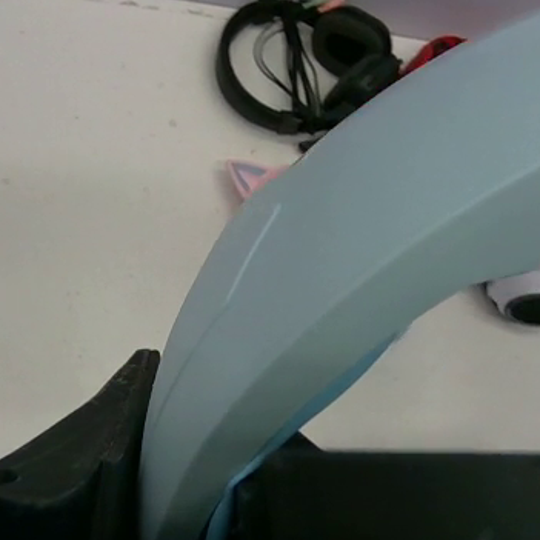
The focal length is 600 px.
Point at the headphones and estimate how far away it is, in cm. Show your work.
Pixel: (351, 42)
Edge pixels: (216, 68), (399, 64)
Size in the image = √((399 - 216)² + (68 - 64)²) = 183 px
Physical size ≈ 19.5 cm
Depth = focal length · physical size / size in the image = 600 · 19.5 / 183 = 63.9 cm
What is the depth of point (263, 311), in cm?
7.1
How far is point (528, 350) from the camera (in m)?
0.66
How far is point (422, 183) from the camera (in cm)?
6.0
